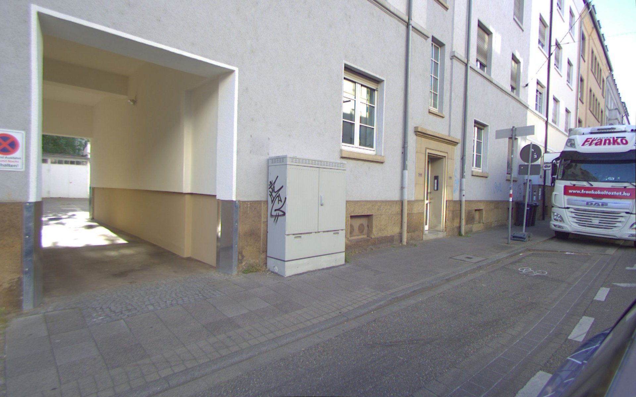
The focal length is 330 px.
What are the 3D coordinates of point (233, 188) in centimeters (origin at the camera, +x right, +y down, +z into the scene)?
(-126, -9, 513)

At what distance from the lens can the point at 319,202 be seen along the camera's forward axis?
5.58 m

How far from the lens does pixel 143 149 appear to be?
800 centimetres

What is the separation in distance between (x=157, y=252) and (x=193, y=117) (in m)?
2.66

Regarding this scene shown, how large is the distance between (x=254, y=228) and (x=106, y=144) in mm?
8351

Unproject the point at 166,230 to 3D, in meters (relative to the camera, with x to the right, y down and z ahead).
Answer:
(-3.16, 0.74, 7.06)

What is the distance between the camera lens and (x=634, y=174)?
960cm

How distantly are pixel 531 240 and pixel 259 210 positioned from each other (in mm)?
8740

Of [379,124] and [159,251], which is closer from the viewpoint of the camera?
[159,251]

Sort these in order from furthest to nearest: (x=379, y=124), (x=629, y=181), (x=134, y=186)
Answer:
(x=629, y=181) → (x=134, y=186) → (x=379, y=124)

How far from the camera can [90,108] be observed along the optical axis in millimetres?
12365

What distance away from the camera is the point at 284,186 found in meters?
5.16

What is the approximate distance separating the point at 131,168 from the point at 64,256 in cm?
337

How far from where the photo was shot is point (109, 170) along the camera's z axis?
1050 centimetres

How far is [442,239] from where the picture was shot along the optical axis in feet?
30.2

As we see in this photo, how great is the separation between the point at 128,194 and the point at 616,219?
14.2m

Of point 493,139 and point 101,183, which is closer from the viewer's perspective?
point 101,183

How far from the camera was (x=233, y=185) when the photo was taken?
5.13 meters

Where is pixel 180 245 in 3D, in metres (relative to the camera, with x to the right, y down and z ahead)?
(-2.62, 0.96, 6.45)

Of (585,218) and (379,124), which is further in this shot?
(585,218)

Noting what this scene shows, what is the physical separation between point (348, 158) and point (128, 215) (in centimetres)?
648

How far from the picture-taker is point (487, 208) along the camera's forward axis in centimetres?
1231

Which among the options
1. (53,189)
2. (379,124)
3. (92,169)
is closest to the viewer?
(379,124)
